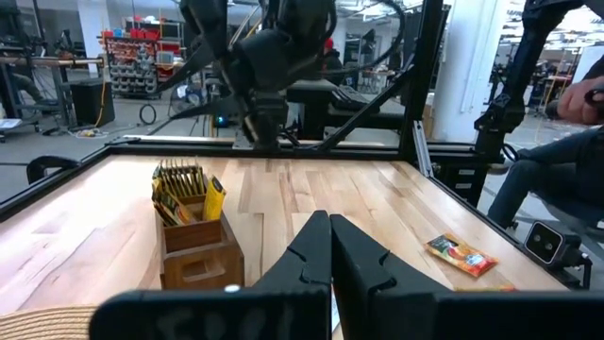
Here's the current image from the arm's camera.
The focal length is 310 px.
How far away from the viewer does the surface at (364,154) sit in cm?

93 cm.

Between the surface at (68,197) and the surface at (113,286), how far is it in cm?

29 cm.

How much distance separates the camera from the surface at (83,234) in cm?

46 cm.

